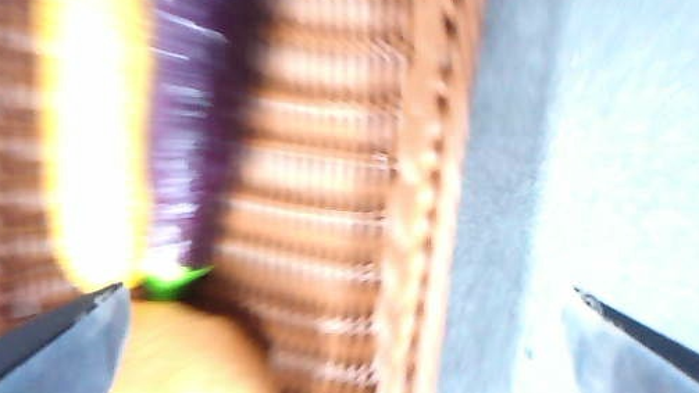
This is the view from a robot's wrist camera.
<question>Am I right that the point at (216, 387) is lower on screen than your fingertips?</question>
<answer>yes</answer>
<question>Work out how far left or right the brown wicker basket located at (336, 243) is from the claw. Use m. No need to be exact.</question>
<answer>left by 0.01</answer>
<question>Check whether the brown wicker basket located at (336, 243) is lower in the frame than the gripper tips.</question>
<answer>no</answer>
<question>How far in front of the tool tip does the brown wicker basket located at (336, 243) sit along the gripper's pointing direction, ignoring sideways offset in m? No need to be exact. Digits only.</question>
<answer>0.12</answer>
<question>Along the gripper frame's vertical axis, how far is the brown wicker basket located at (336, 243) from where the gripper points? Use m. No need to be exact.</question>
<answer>down by 0.05</answer>
